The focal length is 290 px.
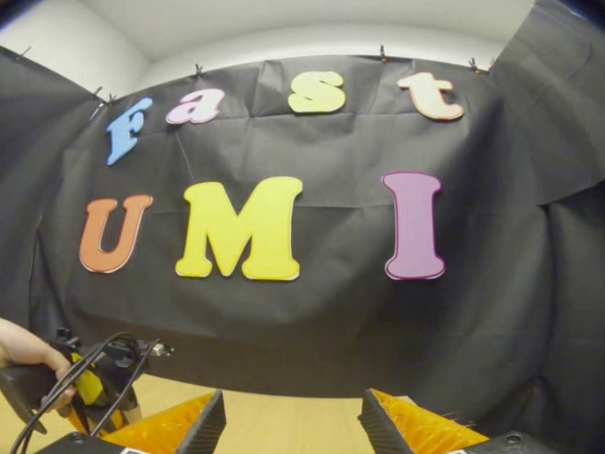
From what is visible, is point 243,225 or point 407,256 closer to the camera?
point 407,256

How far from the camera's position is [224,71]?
3.426 feet

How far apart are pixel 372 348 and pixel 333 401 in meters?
0.187

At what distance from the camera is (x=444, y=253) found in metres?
0.634

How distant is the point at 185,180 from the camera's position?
86.3 cm

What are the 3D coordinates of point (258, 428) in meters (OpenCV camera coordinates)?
(-0.085, 0.436, 0.412)

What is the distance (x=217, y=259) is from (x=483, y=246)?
28.03 inches

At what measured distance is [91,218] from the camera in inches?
34.30

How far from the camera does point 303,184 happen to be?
30.72 inches

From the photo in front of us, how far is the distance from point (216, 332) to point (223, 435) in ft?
1.111

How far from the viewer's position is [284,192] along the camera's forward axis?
778mm

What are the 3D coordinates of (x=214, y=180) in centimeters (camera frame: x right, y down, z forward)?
(-27.1, -16.9, 84.0)

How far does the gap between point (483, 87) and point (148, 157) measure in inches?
49.27

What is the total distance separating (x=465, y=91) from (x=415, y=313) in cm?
84.0

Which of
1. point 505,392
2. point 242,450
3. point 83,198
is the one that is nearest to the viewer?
point 242,450

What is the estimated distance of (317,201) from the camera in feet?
2.461

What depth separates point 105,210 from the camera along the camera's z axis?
876mm

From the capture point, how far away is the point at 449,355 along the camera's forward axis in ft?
1.887

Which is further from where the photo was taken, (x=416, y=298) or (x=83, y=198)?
(x=83, y=198)

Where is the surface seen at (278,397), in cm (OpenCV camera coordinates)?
(-6.2, 49.0, 60.0)

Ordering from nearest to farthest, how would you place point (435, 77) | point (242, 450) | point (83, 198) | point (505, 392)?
point (242, 450) < point (505, 392) < point (435, 77) < point (83, 198)

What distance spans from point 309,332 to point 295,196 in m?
0.405

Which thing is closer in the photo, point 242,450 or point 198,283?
point 242,450
